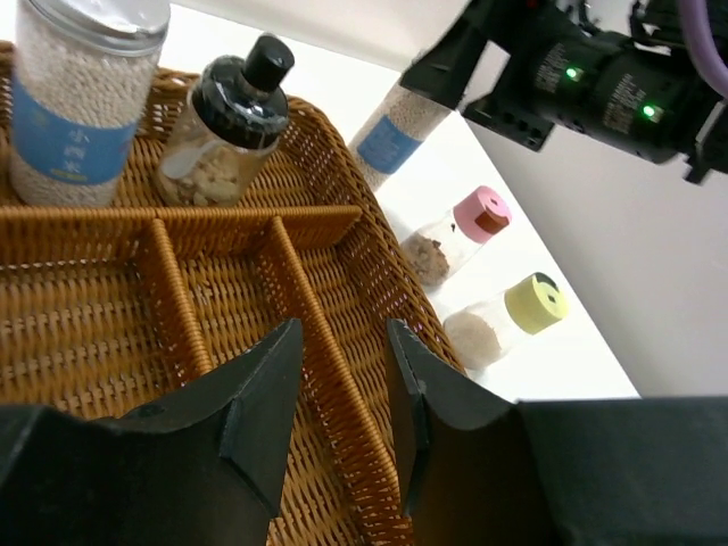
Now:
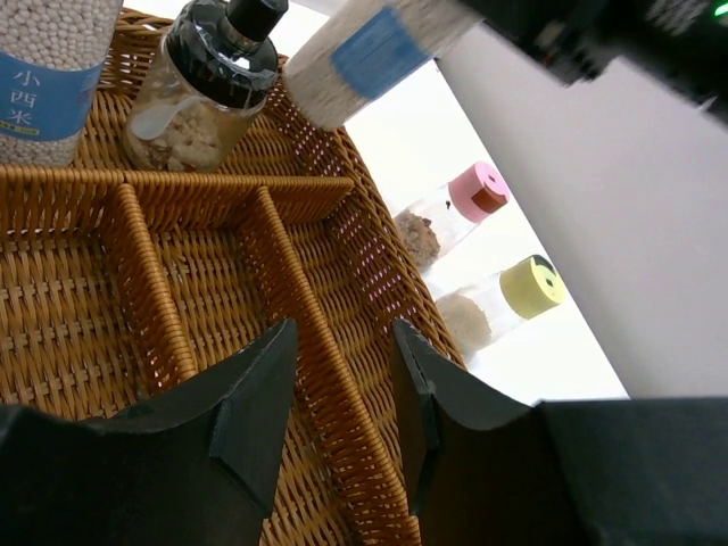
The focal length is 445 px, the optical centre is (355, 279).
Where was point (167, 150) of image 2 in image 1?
[193, 187]
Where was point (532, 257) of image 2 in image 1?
[534, 275]
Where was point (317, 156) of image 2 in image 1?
[329, 186]
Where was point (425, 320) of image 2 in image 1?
[430, 336]
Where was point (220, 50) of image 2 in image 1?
[236, 101]
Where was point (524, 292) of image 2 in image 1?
[527, 309]
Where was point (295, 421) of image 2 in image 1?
[308, 430]
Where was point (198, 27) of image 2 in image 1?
[218, 84]
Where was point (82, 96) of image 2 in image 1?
[121, 146]
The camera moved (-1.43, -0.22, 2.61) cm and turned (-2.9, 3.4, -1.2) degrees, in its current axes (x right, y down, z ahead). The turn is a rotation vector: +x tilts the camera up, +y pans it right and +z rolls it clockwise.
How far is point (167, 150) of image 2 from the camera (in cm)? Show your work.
Same point in image 1: (193, 187)
Lens distortion: small
Corrected for the turn = (193, 187) rotated by (2.9, -3.4, 1.2) degrees = (162, 157)
Shift in y = 157 - 150 = 7 px, too small to triangulate
Estimated depth ≈ 27.4 cm
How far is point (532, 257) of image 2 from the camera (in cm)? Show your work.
Same point in image 1: (534, 275)
Lens distortion: small
Corrected for the turn = (534, 275) rotated by (2.9, -3.4, 1.2) degrees = (505, 256)
Shift in x = 505 - 532 = -27 px
Pixels from centre = 505 - 355 = 150 px
Depth = (focal length × move right - pixels from centre × move ahead) / shift = (445 × (-1.43) - 150 × 2.61) / (-27) = (-636.35 - 391.5) / (-27) = -1027.85 / (-27) = 38.1 cm
